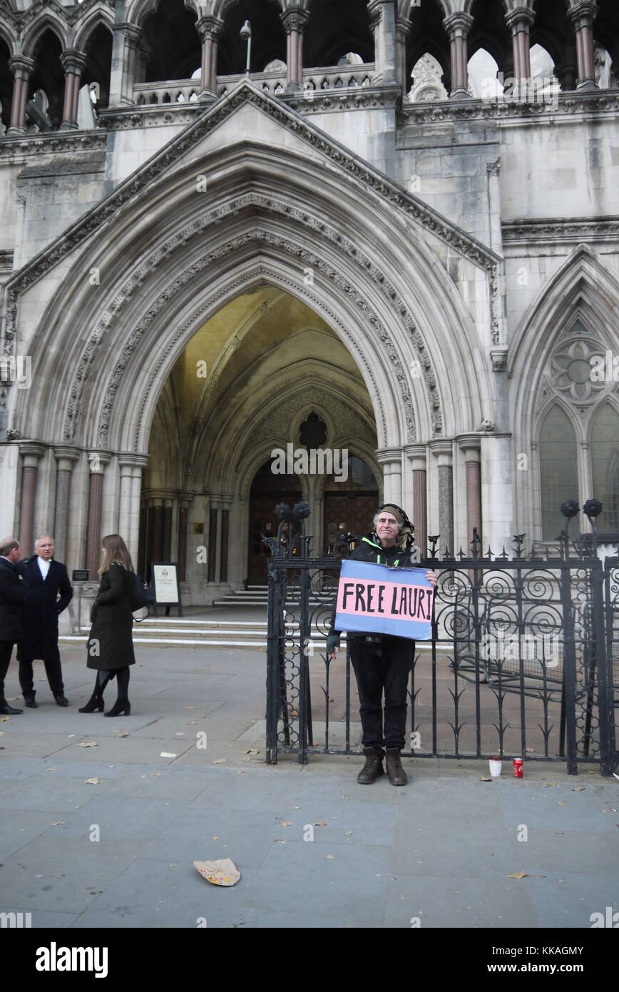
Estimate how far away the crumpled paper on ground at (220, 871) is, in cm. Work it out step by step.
Edge pixels: (199, 875), (239, 871)
Actual size ≈ 19.2 cm
Apparent size = √((239 − 199)² + (875 − 871)²) = 40 px
Focal length ≈ 690 px
Depth = focal length × actual size ÷ apparent size = 690 × 19.2 ÷ 40 = 331.2 cm
